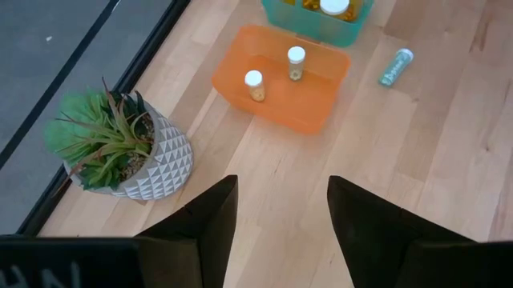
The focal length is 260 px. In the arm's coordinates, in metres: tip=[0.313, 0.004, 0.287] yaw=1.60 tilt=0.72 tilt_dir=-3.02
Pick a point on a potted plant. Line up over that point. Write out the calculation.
Potted plant: pixel (123, 150)
Going straight down, the gripper lands at: (283, 229)
Error right in the picture ≈ -0.178 m
Error up in the picture ≈ 0.079 m
Picture right, in the arm's axes = (cos(yaw), sin(yaw)) = (cos(1.60), sin(1.60)) = (-0.029, 1.000)
Picture up, in the arm's axes = (-sin(yaw), cos(yaw)) = (-1.000, -0.029)
Move = error right · picture right + error up · picture up = -0.178 · (-0.029, 1.000) + 0.079 · (-1.000, -0.029) = (-0.074, -0.180) m
Goal = tip + move = (0.313, 0.004) + (-0.074, -0.180) = (0.239, -0.176) m
Distance to move = √((-0.074)² + (-0.180)²) = 0.195 m
Lined up before the move (within 0.02 m)? 0.195 ≥ 0.02, so no
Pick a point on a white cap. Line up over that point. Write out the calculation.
White cap: pixel (296, 53)
Going straight down, the gripper lands at: (283, 229)
Error right in the picture ≈ 0.030 m
Error up in the picture ≈ 0.255 m
Picture right, in the arm's axes = (cos(yaw), sin(yaw)) = (cos(1.60), sin(1.60)) = (-0.029, 1.000)
Picture up, in the arm's axes = (-sin(yaw), cos(yaw)) = (-1.000, -0.029)
Move = error right · picture right + error up · picture up = 0.030 · (-0.029, 1.000) + 0.255 · (-1.000, -0.029) = (-0.256, 0.023) m
Goal = tip + move = (0.313, 0.004) + (-0.256, 0.023) = (0.057, 0.027) m
Distance to move = √((-0.256)² + 0.023²) = 0.257 m
Lined up before the move (within 0.02 m)? 0.257 ≥ 0.02, so no
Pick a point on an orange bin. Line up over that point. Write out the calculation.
Orange bin: pixel (296, 105)
Going straight down, the gripper lands at: (283, 229)
Error right in the picture ≈ 0.031 m
Error up in the picture ≈ 0.202 m
Picture right, in the arm's axes = (cos(yaw), sin(yaw)) = (cos(1.60), sin(1.60)) = (-0.029, 1.000)
Picture up, in the arm's axes = (-sin(yaw), cos(yaw)) = (-1.000, -0.029)
Move = error right · picture right + error up · picture up = 0.031 · (-0.029, 1.000) + 0.202 · (-1.000, -0.029) = (-0.203, 0.025) m
Goal = tip + move = (0.313, 0.004) + (-0.203, 0.025) = (0.110, 0.029) m
Distance to move = √((-0.203)² + 0.025²) = 0.205 m
Lined up before the move (within 0.02 m)? 0.205 ≥ 0.02, so no
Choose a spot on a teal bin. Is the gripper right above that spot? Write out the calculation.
Teal bin: pixel (333, 31)
Going straight down, the gripper lands at: (283, 229)
Error right in the picture ≈ 0.097 m
Error up in the picture ≈ 0.314 m
Picture right, in the arm's axes = (cos(yaw), sin(yaw)) = (cos(1.60), sin(1.60)) = (-0.029, 1.000)
Picture up, in the arm's axes = (-sin(yaw), cos(yaw)) = (-1.000, -0.029)
Move = error right · picture right + error up · picture up = 0.097 · (-0.029, 1.000) + 0.314 · (-1.000, -0.029) = (-0.317, 0.088) m
Goal = tip + move = (0.313, 0.004) + (-0.317, 0.088) = (-0.004, 0.092) m
Distance to move = √((-0.317)² + 0.088²) = 0.329 m
Lined up (within 0.02 m)? 0.329 ≥ 0.02, so no
